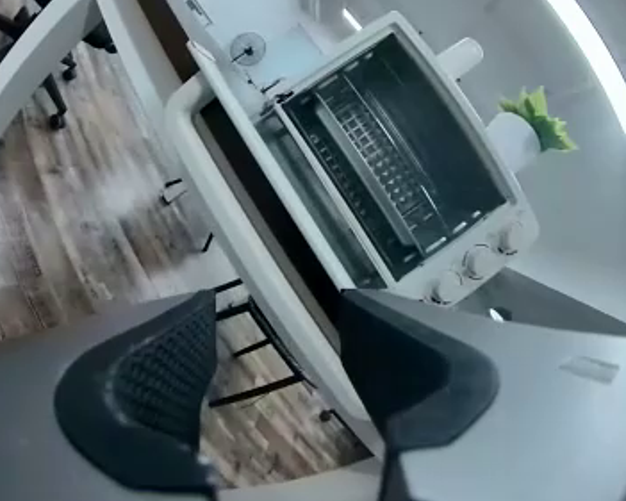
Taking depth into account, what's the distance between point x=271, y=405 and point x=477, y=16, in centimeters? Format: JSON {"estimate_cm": 439.8}
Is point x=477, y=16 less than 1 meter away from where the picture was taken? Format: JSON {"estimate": false}
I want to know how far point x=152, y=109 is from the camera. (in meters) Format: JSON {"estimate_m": 0.179}
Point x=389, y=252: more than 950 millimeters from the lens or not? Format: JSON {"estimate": false}
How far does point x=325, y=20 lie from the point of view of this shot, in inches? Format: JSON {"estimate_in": 157.9}
